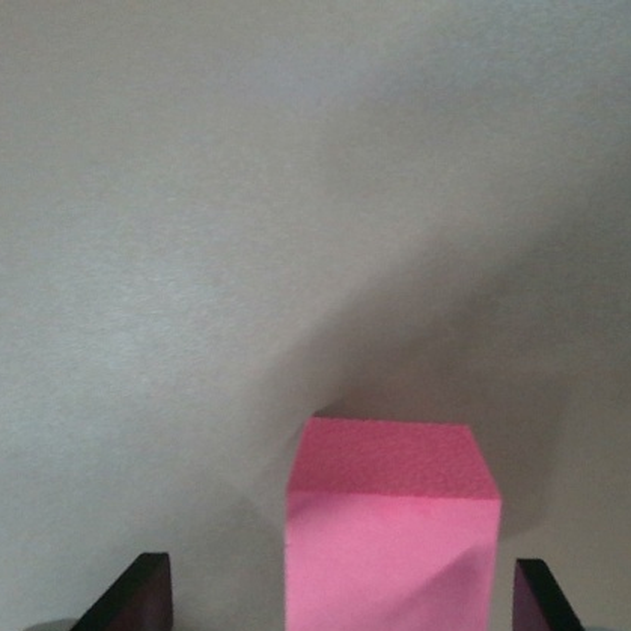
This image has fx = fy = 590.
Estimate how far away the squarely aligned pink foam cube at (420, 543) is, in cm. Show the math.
Physical size ~ 6.0 cm
Edges: (286, 539), (495, 546)
Apparent size = sqrt((495 - 286)**2 + (546 - 539)**2) = 209 px
Distance from the camera = focal length * physical size / apparent size = 590 * 6.0 / 209 = 16.9 cm
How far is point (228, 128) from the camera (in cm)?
19.1
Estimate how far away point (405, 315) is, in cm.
20.9
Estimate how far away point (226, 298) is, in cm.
20.7
